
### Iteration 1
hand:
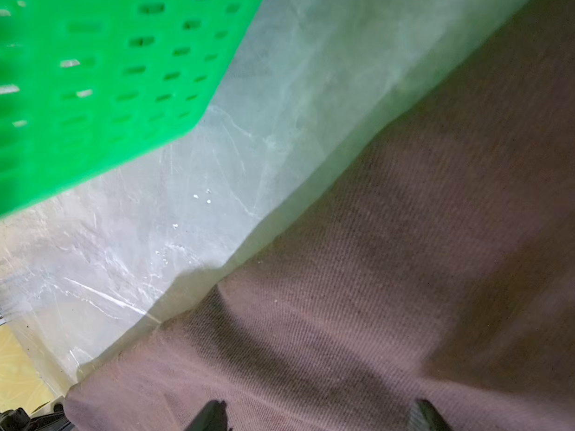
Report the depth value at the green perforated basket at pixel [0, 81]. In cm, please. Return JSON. {"estimate_cm": 5.7}
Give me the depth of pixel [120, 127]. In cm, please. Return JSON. {"estimate_cm": 9.0}
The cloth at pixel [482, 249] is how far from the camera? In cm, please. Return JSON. {"estimate_cm": 7.7}
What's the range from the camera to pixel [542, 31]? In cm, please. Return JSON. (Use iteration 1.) {"estimate_cm": 6.1}
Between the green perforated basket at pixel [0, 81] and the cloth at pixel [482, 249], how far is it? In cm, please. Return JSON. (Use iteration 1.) {"estimate_cm": 10.5}

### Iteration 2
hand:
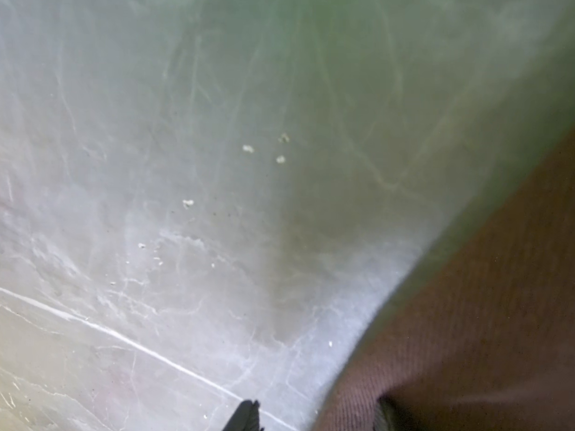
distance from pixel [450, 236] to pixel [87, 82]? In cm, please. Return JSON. {"estimate_cm": 9.7}
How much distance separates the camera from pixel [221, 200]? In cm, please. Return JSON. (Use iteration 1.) {"estimate_cm": 13.5}
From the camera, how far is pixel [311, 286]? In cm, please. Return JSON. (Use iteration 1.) {"estimate_cm": 10.8}

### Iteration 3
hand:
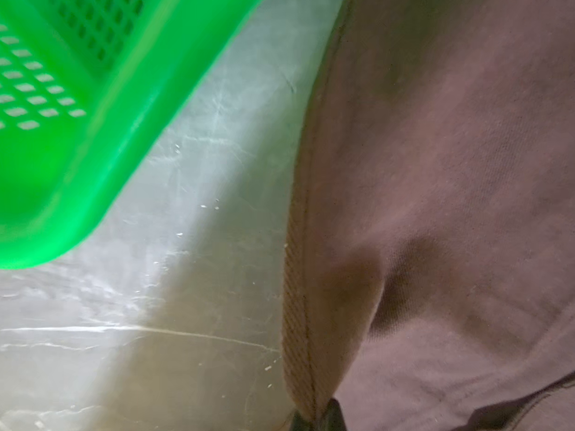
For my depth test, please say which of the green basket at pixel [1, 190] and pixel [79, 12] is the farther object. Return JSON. {"estimate": "pixel [79, 12]"}
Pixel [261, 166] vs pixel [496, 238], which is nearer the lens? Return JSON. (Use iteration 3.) {"estimate": "pixel [496, 238]"}
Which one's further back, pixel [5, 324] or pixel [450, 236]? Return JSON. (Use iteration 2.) {"estimate": "pixel [5, 324]"}
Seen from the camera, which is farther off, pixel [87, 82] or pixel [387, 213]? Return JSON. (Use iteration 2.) {"estimate": "pixel [87, 82]"}
